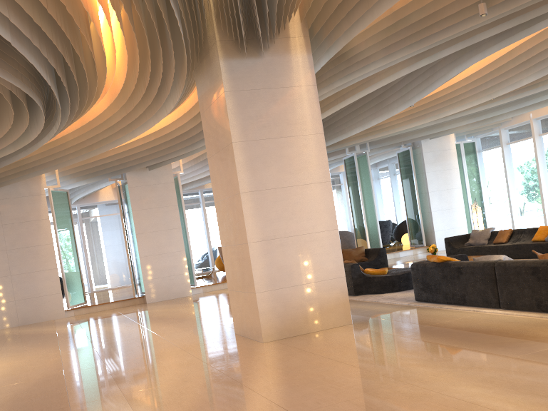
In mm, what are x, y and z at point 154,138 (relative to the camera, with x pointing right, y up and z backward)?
(-2691, 1487, -14330)

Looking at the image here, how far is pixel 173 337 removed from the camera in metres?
9.48

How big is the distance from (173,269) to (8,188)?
466 cm

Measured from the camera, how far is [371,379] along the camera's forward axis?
16.8 feet

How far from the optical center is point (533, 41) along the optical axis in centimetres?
1119

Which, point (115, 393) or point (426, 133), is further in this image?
point (426, 133)

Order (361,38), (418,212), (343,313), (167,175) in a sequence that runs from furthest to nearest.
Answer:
(418,212) > (167,175) > (361,38) > (343,313)

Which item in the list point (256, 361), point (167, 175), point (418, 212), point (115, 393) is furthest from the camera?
point (418, 212)

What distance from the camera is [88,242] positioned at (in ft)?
77.8

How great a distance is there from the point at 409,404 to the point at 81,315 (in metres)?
13.5

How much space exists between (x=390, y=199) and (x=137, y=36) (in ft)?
63.0

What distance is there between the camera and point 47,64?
25.7 ft

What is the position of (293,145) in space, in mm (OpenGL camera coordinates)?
(243, 750, -8110)

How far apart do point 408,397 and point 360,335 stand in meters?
2.76

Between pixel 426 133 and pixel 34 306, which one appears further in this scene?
pixel 426 133

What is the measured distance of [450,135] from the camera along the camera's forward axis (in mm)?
20458

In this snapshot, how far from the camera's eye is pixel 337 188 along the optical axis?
27.5 meters

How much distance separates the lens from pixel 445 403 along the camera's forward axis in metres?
4.20

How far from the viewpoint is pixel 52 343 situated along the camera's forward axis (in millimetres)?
11012

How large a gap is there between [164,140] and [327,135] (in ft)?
15.6

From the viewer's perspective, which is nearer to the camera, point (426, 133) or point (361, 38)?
point (361, 38)

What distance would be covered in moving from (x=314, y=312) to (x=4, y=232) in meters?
10.8

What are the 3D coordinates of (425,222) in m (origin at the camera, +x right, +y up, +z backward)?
(4.85, -0.55, -20.38)
